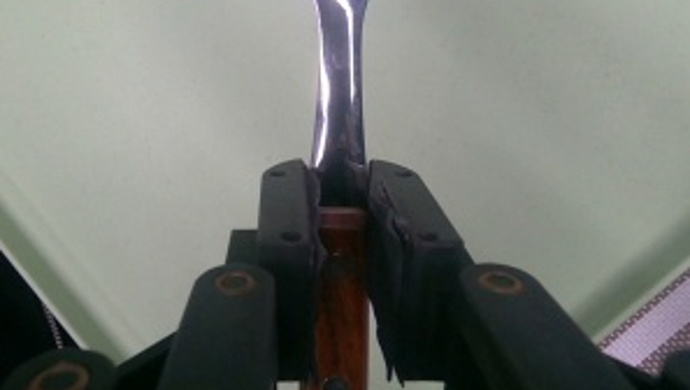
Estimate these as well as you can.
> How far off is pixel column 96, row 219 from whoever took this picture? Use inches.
8.0 inches
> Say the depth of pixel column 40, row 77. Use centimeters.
20.5 centimeters
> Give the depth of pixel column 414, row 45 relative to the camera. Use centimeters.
19.6 centimeters
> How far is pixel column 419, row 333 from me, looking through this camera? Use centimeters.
8.0 centimeters
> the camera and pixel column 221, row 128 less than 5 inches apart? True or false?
false
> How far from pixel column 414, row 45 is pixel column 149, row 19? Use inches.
4.3 inches
